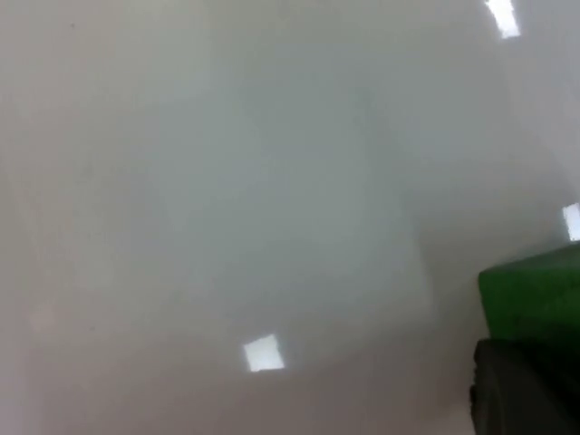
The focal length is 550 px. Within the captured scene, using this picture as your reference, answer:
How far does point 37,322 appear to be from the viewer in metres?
0.105

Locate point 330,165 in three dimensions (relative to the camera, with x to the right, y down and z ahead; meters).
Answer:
(0.009, -0.015, 0.133)

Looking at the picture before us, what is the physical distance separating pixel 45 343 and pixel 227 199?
1.79 inches

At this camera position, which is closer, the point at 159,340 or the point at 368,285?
the point at 159,340

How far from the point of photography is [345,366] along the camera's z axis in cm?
12.7

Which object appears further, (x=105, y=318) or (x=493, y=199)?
(x=493, y=199)

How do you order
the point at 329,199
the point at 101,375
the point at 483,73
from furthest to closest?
the point at 483,73 > the point at 329,199 > the point at 101,375

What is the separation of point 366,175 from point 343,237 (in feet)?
0.056

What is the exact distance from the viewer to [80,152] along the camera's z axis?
112mm

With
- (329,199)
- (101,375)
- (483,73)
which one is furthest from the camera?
(483,73)

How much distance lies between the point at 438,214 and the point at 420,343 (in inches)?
1.31

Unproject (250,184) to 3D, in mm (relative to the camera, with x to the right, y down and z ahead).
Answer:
(-10, -10, 125)

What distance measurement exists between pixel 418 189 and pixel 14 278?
94 millimetres

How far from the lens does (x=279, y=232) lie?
0.126m

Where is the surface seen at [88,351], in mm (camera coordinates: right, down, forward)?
(-39, 24, 107)

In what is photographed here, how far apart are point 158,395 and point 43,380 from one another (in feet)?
0.070

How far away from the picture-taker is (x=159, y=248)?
0.115 m

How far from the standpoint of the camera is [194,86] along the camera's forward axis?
0.404 ft

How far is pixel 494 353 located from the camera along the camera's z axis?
0.109 meters

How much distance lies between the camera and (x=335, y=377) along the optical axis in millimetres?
126

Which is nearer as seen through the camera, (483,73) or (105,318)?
(105,318)

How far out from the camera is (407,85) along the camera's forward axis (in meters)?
0.146

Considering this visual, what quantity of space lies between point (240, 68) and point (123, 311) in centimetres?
6.0
